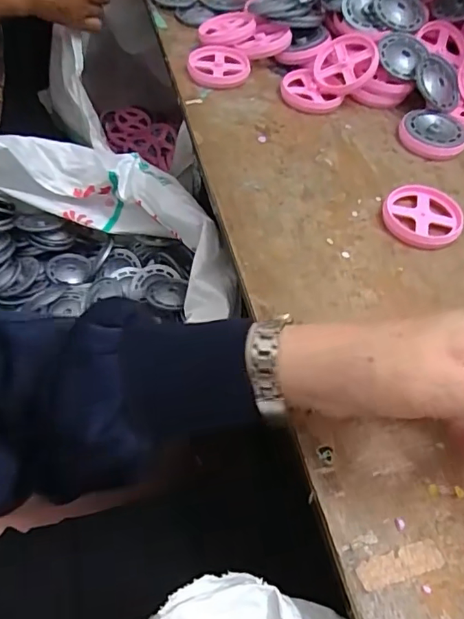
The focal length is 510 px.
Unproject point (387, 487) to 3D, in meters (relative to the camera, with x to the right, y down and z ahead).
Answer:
(0.089, 0.103, 0.292)

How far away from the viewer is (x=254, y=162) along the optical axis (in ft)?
1.495

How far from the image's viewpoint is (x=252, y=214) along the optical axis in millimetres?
418

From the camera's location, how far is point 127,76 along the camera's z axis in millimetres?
862

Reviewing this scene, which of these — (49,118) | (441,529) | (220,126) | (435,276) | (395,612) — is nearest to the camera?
(395,612)

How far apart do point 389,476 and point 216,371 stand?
0.120 metres

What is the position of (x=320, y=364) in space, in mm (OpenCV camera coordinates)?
(43, 27, 246)

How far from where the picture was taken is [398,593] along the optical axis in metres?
0.260

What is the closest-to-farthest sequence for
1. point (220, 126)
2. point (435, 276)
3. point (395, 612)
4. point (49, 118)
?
point (395, 612)
point (435, 276)
point (220, 126)
point (49, 118)

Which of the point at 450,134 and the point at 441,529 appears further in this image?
the point at 450,134

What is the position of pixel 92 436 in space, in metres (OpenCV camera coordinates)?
(-0.074, 0.067, 0.271)

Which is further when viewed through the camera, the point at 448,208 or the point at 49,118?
the point at 49,118

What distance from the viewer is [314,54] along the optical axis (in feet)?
1.784

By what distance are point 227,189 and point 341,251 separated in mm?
110

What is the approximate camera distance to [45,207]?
629mm

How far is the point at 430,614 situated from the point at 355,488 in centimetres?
6.8

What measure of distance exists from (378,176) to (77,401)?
0.337 m

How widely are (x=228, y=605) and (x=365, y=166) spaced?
1.231 ft

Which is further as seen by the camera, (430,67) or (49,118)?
(49,118)

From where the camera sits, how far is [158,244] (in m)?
0.595

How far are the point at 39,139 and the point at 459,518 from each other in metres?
0.570

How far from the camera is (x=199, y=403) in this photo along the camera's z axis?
0.281 m

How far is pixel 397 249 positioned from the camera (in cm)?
40.7
